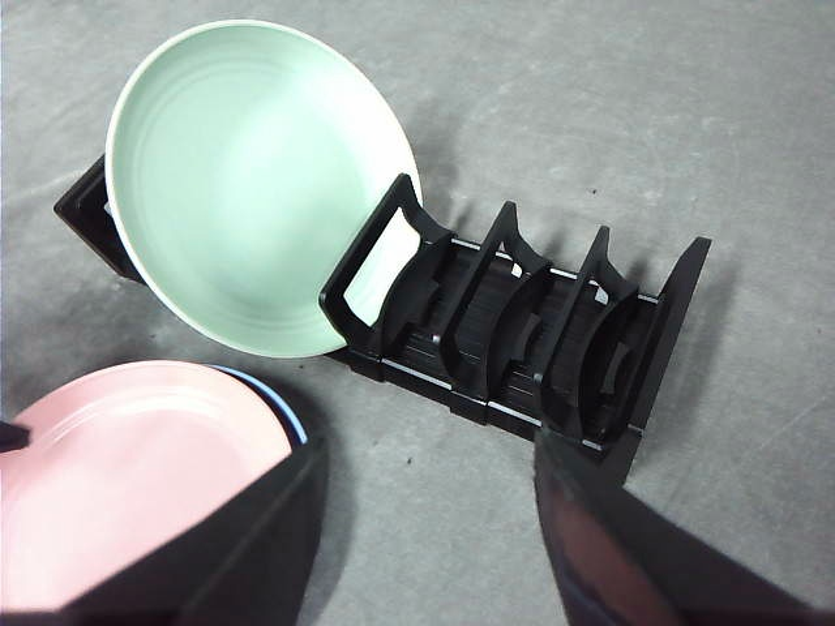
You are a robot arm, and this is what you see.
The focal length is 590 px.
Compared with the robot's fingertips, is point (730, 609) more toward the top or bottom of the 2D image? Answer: bottom
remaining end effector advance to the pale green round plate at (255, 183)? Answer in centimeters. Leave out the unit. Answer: 26.6
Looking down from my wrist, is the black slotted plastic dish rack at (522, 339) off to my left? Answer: nope
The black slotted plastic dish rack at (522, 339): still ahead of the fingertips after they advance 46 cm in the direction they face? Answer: nope
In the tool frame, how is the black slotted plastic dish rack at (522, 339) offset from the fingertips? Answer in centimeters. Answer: right by 5.9 / down by 7.7 / forward by 23.1
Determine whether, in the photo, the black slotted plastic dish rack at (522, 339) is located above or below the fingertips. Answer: above
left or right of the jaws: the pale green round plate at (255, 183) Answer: left
